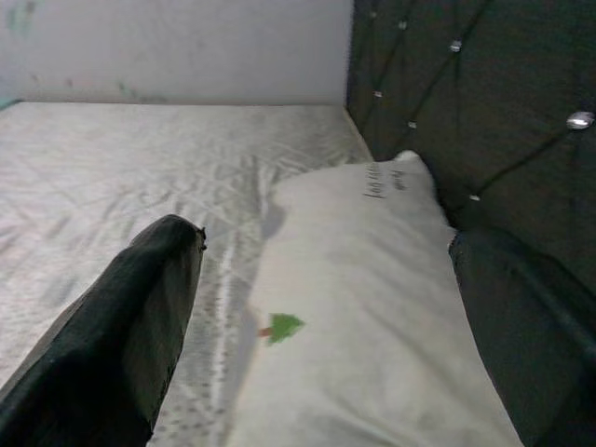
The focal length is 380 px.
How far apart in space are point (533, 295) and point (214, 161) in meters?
1.017

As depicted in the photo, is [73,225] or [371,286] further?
[73,225]

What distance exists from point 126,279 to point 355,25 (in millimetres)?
1358

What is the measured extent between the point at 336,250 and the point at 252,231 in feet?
1.117

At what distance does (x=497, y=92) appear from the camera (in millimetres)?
501

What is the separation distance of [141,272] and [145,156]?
3.489ft

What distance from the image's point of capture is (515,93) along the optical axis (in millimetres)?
466

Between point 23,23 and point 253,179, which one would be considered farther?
point 23,23

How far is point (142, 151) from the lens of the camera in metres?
1.075

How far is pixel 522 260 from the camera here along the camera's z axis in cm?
7.7

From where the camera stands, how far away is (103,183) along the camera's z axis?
0.920 m

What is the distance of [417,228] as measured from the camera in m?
0.511

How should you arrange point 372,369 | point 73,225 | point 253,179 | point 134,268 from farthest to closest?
point 253,179
point 73,225
point 372,369
point 134,268

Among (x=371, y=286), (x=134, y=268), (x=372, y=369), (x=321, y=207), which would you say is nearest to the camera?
(x=134, y=268)

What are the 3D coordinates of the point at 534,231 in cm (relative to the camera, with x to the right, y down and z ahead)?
(27.4, 1.4, 43.8)

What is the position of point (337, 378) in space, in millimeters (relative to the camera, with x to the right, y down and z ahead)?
(38, 145, 348)

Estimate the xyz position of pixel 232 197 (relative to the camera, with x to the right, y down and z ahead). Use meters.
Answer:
(-0.148, -0.049, 0.886)

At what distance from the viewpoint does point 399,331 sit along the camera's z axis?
0.377 meters

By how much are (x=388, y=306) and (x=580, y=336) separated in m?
0.350

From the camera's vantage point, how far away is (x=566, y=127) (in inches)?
15.34

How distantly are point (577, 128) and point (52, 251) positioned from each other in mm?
816

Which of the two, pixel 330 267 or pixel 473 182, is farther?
pixel 473 182

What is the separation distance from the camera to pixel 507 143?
481 millimetres
